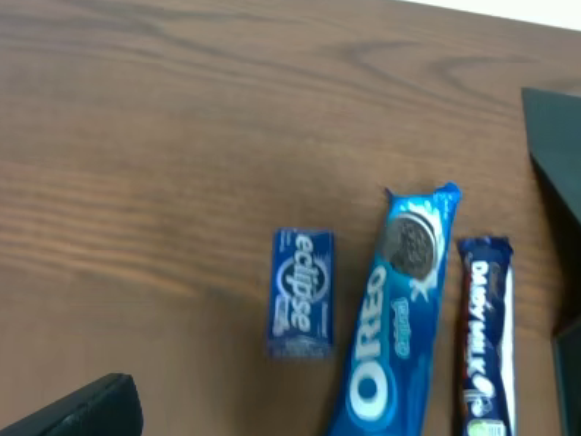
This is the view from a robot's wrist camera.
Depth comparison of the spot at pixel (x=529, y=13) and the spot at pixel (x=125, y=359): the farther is the spot at pixel (x=529, y=13).
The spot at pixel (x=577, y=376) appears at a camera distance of 257 mm.
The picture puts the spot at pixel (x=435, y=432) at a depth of 260 mm.
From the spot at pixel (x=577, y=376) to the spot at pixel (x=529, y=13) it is 393 mm.
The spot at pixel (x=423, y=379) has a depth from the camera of 247 mm.
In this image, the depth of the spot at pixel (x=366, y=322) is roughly 261 mm.
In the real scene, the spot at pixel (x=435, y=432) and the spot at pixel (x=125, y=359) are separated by 184 mm, point to point.
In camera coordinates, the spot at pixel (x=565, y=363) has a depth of 271 mm.
